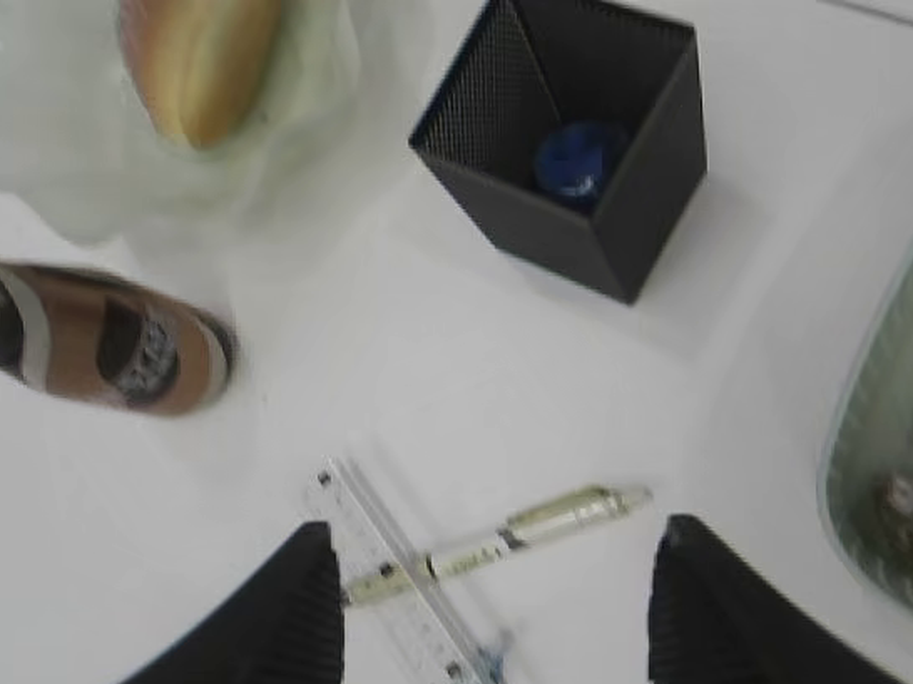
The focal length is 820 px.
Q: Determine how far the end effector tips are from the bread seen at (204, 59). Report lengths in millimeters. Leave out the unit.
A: 341
